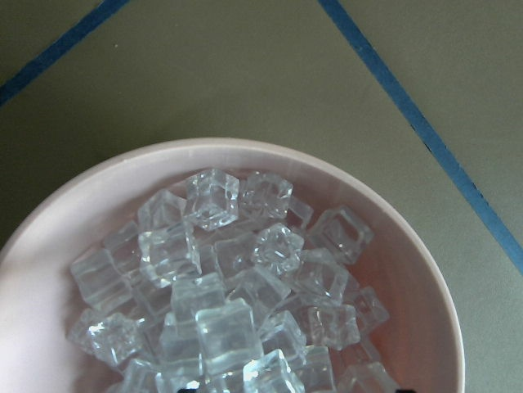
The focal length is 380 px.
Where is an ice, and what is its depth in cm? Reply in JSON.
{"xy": [338, 231], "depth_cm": 18.9}
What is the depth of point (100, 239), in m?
0.201
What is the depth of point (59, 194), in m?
0.143
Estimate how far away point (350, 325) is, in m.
0.191
